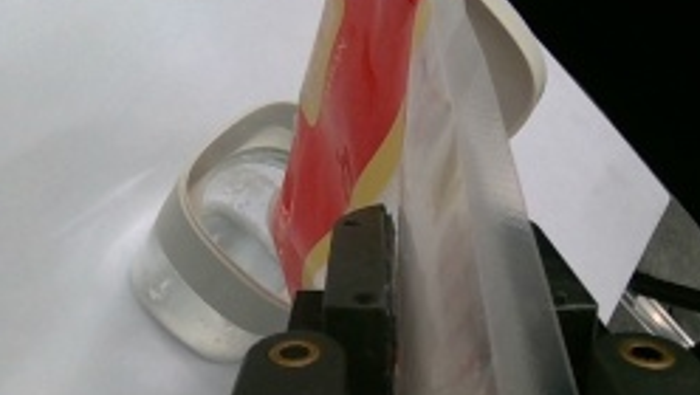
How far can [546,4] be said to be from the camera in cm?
117.5

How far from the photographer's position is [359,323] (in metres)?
0.080

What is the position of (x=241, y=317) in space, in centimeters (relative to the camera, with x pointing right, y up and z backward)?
(-4.0, -4.4, -22.2)

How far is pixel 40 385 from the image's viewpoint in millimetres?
250

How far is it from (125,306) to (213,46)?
0.158 m

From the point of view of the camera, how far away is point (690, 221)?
1.437 m

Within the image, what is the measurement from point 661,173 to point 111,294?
1.171m

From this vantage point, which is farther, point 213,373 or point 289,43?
point 289,43

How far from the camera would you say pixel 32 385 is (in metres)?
0.249

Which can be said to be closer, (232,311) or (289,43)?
(232,311)

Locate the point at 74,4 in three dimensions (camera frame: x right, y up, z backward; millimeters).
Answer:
(-142, 99, -328)

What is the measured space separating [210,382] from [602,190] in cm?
32.8

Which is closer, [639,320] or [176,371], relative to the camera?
[176,371]

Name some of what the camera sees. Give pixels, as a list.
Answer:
- clear jar [227,235]
- bag film [464,196]

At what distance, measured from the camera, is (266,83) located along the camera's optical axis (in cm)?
36.4

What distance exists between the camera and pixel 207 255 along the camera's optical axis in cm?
20.4

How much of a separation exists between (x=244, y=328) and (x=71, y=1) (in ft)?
0.684

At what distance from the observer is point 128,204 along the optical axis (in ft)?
0.978
